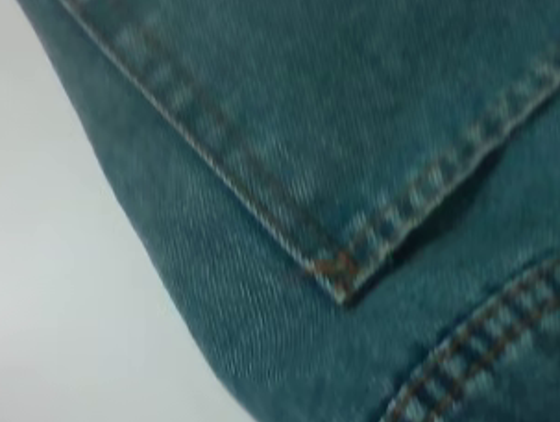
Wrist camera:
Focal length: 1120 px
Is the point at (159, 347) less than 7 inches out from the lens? no
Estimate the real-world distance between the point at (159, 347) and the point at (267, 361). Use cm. 2.9 centimeters
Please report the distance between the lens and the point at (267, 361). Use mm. 248 millimeters
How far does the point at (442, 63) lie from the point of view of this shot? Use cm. 24.8 centimeters
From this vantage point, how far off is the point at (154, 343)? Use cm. 26.4 centimeters
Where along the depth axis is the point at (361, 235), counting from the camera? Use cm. 24.5 centimeters
